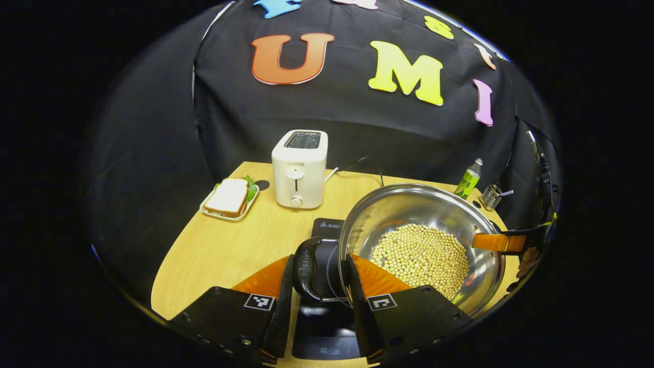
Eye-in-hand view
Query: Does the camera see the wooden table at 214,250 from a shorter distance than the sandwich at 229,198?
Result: yep
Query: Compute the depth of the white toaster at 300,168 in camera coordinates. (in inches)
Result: 11.9 in
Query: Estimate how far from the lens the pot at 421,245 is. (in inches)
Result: 7.9 in
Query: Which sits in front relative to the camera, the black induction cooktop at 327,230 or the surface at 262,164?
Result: the black induction cooktop at 327,230
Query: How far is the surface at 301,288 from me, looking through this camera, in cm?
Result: 9.9 cm
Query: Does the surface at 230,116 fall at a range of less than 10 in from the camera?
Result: nope
